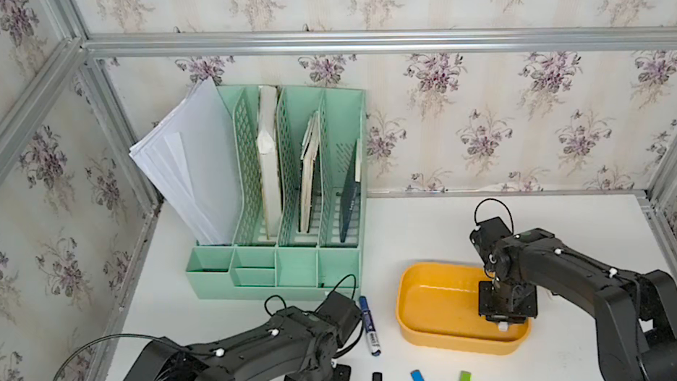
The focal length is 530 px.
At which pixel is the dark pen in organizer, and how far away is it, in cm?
(343, 231), 112.2 cm
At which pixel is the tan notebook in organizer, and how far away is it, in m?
(310, 152), 1.007 m
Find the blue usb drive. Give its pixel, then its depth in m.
(416, 375), 0.946 m
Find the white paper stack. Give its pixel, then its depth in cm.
(190, 149), 96.3 cm
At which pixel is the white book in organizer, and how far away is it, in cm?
(270, 166), 98.0 cm
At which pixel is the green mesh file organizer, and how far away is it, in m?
(299, 161), 1.000 m
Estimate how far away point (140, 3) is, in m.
0.929
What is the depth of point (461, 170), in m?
1.235
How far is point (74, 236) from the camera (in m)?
0.972
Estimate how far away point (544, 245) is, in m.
0.742
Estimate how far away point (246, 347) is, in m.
0.566
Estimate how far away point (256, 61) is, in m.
1.022
